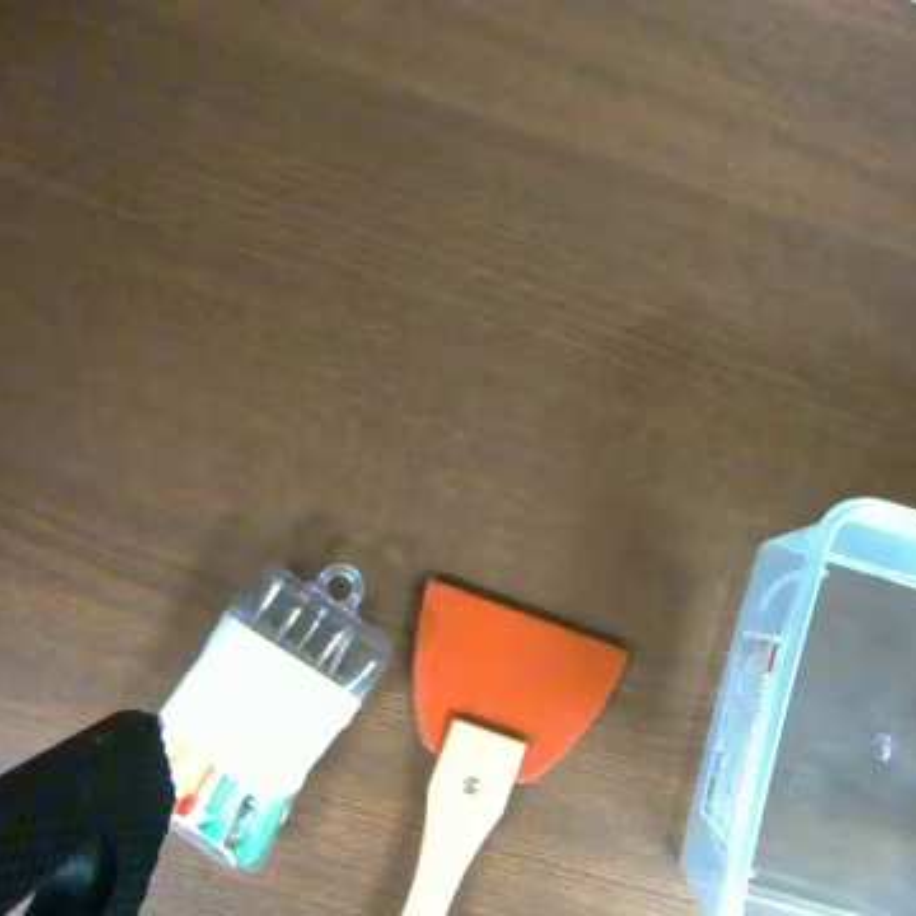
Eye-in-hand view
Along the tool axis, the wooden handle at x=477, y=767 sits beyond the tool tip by 7 in.
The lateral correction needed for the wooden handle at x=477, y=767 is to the left.
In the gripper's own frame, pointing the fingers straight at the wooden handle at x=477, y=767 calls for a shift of 2 in to the left and 8 in down.
